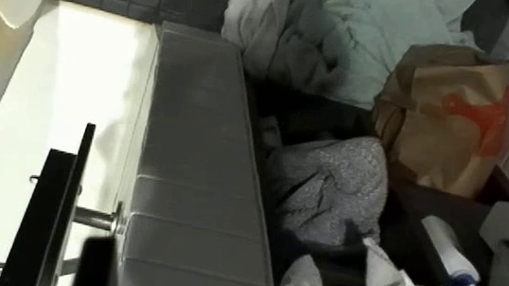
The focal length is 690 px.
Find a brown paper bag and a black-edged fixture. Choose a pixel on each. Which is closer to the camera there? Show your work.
Brown paper bag: at (447, 120), depth: about 99.8 cm
Black-edged fixture: at (45, 221), depth: about 74.2 cm
Depths: 74.2 < 99.8
Closer: black-edged fixture
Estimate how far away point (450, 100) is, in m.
0.987
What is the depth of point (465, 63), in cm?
103.5
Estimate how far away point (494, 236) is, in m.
0.919
